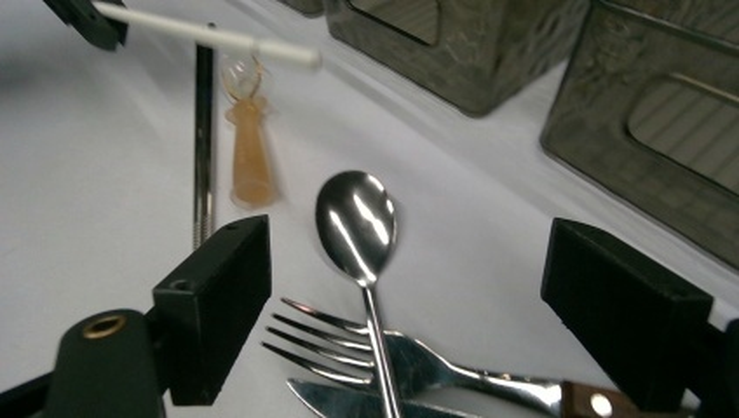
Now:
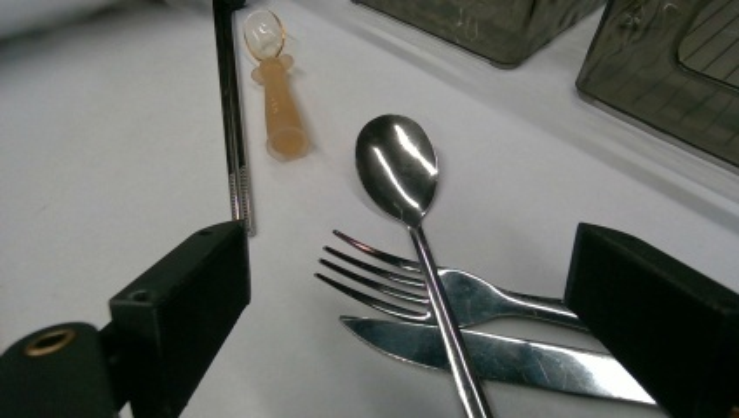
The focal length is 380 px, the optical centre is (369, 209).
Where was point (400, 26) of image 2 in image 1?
[375, 66]
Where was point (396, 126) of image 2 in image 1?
[356, 185]
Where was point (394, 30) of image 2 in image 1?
[370, 70]
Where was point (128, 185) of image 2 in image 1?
[96, 229]
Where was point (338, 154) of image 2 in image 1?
[302, 204]
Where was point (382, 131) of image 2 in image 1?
[342, 190]
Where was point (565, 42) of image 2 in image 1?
[535, 90]
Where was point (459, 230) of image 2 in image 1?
[411, 292]
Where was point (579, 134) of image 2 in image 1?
[539, 192]
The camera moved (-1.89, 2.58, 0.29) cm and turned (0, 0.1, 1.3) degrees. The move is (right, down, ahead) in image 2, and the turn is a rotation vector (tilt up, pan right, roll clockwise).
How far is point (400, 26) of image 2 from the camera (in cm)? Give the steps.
Match in image 1: (375, 66)
Lens distortion: small
Without the rotation = (375, 66) rotated by (0, -0.1, -1.3) degrees = (371, 66)
Parallax in y = 66 − 26 = 40 px
Pixels from centre = 66 − 209 = -143 px
Depth = (focal length × move down − pixels from centre × move ahead) / parallax = (380 × 2.58 − (-143) × 0.29) / 40 = (980.4 − (-41.47)) / 40 = 1021.87 / 40 = 25.5 cm
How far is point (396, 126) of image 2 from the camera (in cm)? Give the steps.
Match in image 1: (356, 185)
Lens distortion: small
Without the rotation = (356, 185) rotated by (0, -0.1, -1.3) degrees = (355, 185)
Parallax in y = 185 − 126 = 59 px
Pixels from centre = 185 − 209 = -24 px
Depth = (focal length × move down − pixels from centre × move ahead) / parallax = (380 × 2.58 − (-24) × 0.29) / 59 = (980.4 − (-6.96)) / 59 = 987.36 / 59 = 16.7 cm
